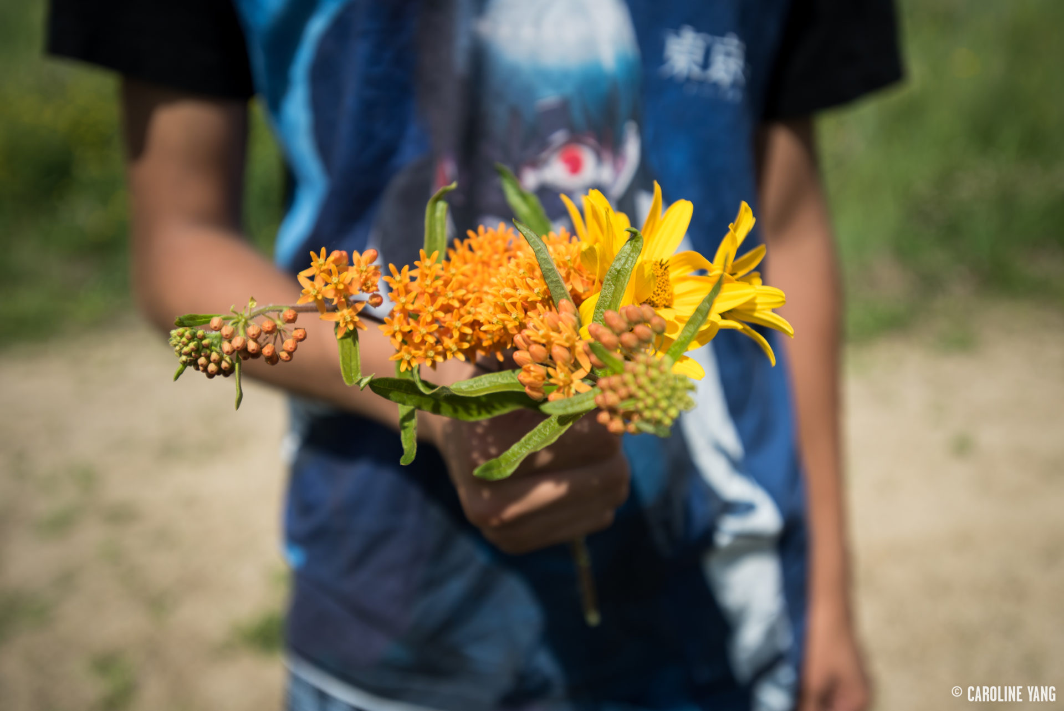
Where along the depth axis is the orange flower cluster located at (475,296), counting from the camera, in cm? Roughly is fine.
32 centimeters.

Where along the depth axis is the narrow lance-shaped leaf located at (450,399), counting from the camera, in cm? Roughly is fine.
34 centimeters.

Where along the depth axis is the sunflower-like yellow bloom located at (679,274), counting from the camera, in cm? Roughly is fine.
33 centimeters.

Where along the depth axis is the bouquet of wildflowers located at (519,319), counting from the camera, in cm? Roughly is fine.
31 centimeters.

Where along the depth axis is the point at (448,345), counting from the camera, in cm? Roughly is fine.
32 centimeters.

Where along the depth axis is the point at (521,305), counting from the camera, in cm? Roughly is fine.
31 centimeters.

